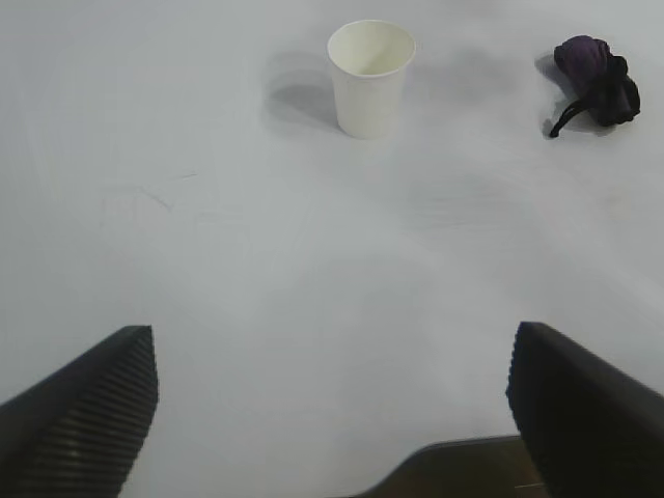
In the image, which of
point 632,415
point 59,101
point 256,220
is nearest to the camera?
point 632,415

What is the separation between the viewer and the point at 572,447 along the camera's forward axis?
0.100 meters

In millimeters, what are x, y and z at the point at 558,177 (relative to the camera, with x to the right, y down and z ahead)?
(193, -49, 470)

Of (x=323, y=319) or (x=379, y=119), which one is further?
(x=379, y=119)

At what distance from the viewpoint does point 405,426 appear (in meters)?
0.352

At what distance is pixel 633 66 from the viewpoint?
0.553 meters

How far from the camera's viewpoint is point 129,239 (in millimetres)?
435

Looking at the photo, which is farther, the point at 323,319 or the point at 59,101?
the point at 59,101

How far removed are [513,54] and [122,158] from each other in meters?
0.404

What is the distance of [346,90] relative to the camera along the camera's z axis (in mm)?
451

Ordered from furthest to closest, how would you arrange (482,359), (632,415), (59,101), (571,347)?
(59,101)
(482,359)
(571,347)
(632,415)

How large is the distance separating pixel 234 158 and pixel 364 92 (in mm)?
132

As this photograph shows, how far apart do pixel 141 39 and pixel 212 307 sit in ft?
1.105

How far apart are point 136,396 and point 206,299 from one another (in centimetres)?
29.7

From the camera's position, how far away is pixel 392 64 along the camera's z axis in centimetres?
48.4

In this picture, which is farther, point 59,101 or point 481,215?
point 59,101

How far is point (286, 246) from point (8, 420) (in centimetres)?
35.2

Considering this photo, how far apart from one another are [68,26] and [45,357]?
1.268ft

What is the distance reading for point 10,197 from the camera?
0.458m

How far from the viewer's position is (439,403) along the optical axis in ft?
1.183

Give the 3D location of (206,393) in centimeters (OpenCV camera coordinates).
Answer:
(-8.9, 10.9, 36.6)

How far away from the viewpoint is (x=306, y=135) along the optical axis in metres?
0.501

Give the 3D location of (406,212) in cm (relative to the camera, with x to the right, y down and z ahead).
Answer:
(5.7, -1.9, 45.1)
